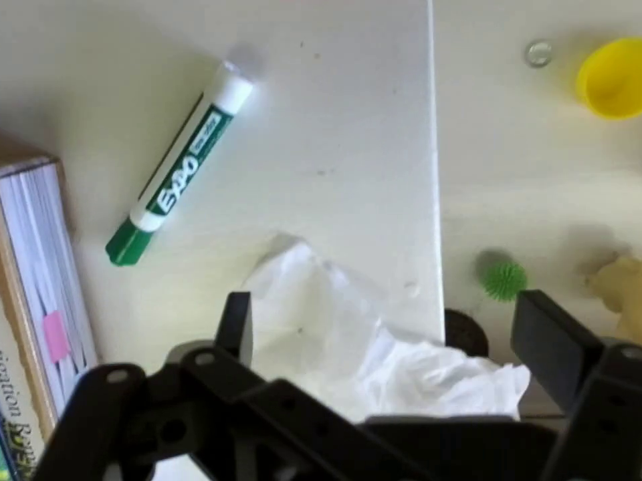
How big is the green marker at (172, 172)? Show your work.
Actual size ≈ 11.8 cm
Edge pixels: (113, 262), (239, 73)
Apparent size = √((239 - 113)² + (262 - 73)²) = 227 px
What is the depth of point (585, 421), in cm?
8.6
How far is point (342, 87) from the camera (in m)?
0.229
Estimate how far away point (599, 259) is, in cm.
44.9
